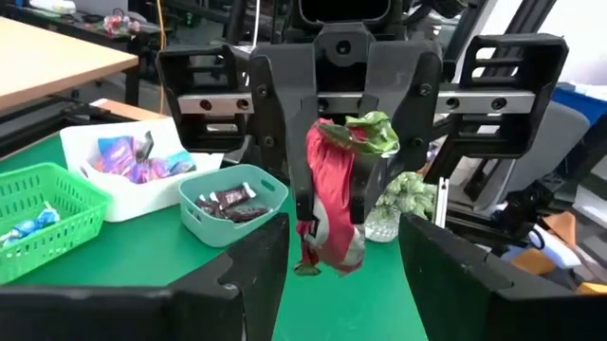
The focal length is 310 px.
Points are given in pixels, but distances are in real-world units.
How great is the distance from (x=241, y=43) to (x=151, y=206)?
759mm

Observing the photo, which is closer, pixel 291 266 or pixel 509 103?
pixel 509 103

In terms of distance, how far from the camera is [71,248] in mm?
346

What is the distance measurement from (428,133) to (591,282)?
52.70 inches

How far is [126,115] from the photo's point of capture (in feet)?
2.194

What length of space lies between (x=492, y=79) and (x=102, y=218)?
40.7 centimetres

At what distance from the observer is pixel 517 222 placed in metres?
0.679

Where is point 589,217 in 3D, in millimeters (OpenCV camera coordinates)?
(1228, 190, 1317)

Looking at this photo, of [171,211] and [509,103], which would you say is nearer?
[509,103]

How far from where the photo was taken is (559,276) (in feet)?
3.612

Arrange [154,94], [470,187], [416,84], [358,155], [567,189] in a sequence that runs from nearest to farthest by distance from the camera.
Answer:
[358,155] < [416,84] < [567,189] < [154,94] < [470,187]

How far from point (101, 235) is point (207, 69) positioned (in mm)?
330

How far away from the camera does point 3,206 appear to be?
0.348 meters

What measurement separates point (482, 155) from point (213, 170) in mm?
395

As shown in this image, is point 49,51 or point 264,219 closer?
point 264,219

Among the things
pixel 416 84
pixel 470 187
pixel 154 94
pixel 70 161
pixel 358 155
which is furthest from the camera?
pixel 470 187

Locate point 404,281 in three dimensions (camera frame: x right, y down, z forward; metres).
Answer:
(0.153, 0.168, 0.475)

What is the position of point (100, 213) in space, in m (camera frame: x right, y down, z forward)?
(-0.239, 0.046, 0.353)

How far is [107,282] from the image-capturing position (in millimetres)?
329

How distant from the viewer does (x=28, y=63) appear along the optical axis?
69.9 cm

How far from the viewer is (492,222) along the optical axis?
719mm

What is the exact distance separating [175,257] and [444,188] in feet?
1.635

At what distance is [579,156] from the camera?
538 millimetres
